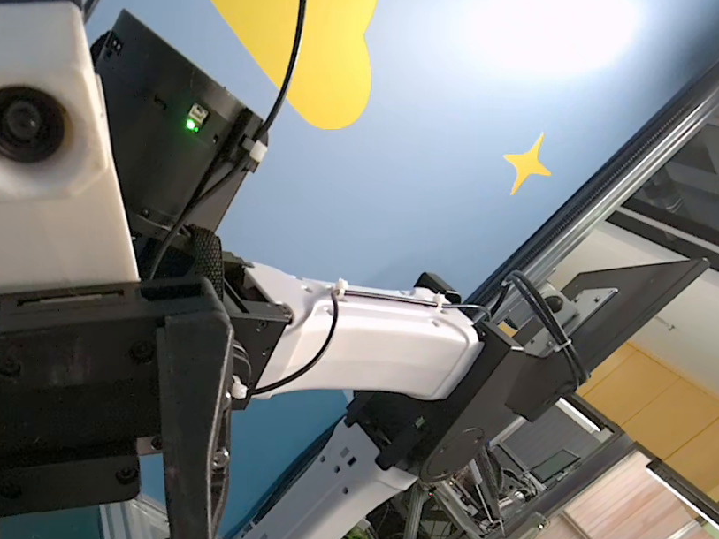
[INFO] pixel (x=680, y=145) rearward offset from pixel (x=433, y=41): 6.7 in.
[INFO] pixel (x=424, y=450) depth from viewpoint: 19.5 in.
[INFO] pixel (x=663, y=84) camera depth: 34.1 in.
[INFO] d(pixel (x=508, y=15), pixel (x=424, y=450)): 17.8 in.
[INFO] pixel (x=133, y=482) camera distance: 7.2 in.
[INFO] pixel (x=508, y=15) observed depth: 29.2 in.
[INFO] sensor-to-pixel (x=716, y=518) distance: 88.9 in.
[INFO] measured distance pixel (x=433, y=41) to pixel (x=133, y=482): 24.2 in.
